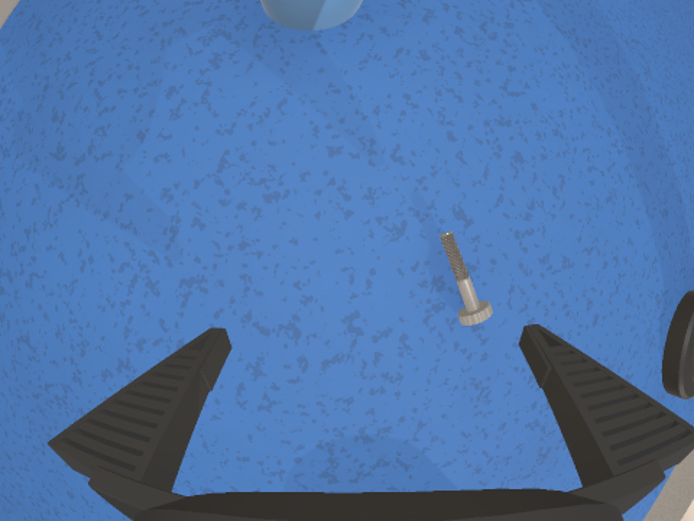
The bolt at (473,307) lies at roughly 12.5 cm from the camera.
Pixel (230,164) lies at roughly 12.3 cm from the camera.
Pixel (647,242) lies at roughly 15.0 cm from the camera.
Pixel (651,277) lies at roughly 15.1 cm from the camera.
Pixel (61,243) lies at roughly 11.4 cm from the camera.
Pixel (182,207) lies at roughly 12.2 cm from the camera.
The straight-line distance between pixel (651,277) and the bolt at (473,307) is 15.1 cm.
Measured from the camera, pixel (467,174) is 13.4 cm away.
